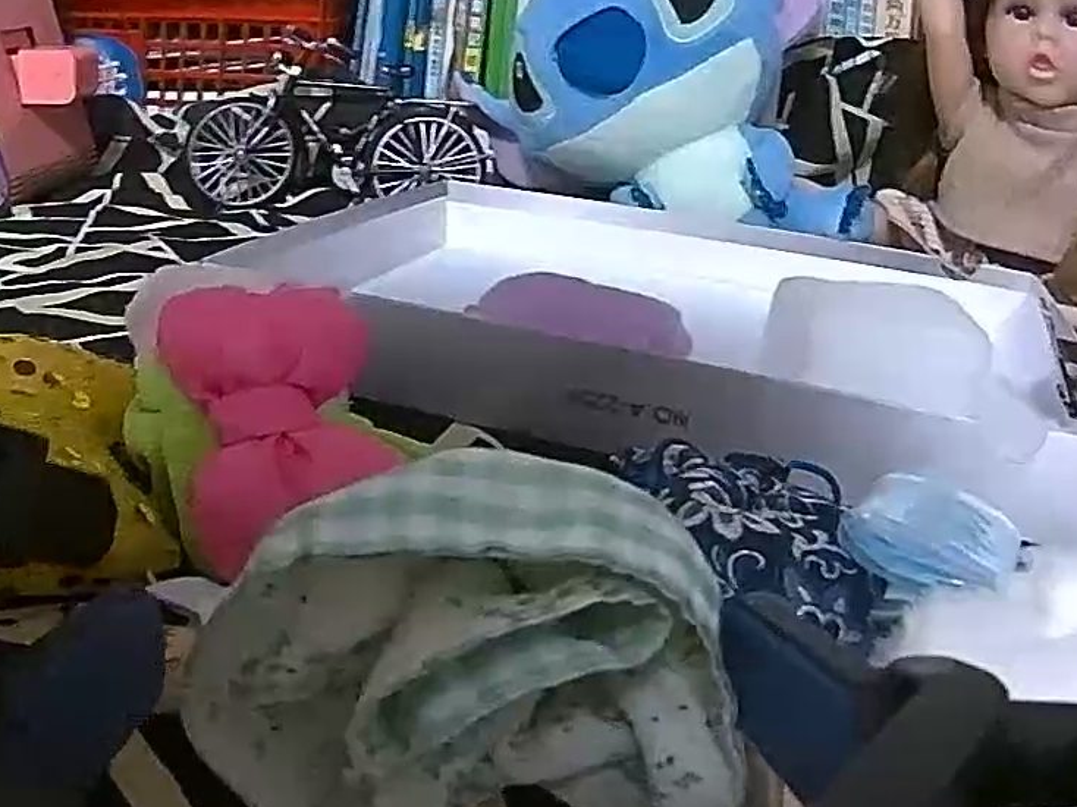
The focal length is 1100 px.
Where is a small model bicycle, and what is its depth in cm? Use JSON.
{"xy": [245, 148], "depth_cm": 62.2}
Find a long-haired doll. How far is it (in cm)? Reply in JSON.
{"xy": [1061, 77], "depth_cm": 44.1}
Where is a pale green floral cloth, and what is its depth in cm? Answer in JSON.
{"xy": [458, 625], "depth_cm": 13.9}
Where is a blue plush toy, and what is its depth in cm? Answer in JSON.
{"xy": [646, 63], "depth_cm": 49.9}
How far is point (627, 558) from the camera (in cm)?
13.4
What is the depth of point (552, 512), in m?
0.14
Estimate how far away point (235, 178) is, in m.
0.63
